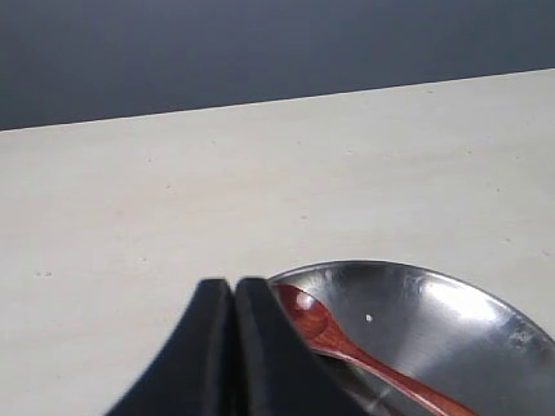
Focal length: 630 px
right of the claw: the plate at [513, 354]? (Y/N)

Y

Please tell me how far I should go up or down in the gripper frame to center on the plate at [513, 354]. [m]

down: 0.149

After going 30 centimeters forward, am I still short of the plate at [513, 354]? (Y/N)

N

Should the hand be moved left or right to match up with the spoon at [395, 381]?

right

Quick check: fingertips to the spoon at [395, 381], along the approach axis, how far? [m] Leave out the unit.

0.167

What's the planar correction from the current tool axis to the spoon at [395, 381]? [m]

right: 0.086, then down: 0.152

